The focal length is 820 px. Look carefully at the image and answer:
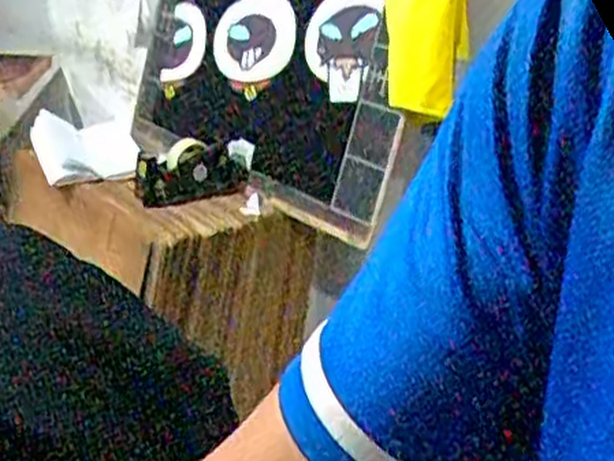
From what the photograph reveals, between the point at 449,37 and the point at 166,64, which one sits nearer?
the point at 449,37

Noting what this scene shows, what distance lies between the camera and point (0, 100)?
8.382ft

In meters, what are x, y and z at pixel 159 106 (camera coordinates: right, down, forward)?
(-0.345, -0.290, 1.916)

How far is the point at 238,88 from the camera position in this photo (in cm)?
165.9

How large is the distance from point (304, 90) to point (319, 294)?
48.0cm

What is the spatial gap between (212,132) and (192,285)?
346mm

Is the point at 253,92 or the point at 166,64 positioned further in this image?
the point at 166,64

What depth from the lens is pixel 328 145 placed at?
4.983 feet

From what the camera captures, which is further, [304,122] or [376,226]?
[304,122]

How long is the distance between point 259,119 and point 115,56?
41.53 inches

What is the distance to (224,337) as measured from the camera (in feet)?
5.421

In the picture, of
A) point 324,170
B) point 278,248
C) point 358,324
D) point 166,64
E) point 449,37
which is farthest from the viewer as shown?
point 166,64

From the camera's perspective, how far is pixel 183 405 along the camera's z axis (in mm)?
1659

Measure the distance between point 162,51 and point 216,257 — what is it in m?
0.601

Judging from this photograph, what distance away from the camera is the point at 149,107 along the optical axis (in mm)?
1921

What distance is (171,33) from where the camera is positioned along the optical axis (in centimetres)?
181.8

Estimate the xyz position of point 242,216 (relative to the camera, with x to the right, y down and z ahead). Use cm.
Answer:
(-12.3, -2.6, 157.8)

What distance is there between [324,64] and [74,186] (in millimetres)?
575

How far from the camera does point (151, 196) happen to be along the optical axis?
159.9cm

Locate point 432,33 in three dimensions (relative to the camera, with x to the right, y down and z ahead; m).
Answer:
(0.203, -0.319, 1.347)

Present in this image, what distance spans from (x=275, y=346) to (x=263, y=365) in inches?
1.92

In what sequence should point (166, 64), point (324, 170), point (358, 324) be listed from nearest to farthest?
point (358, 324)
point (324, 170)
point (166, 64)

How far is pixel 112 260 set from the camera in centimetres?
160.2
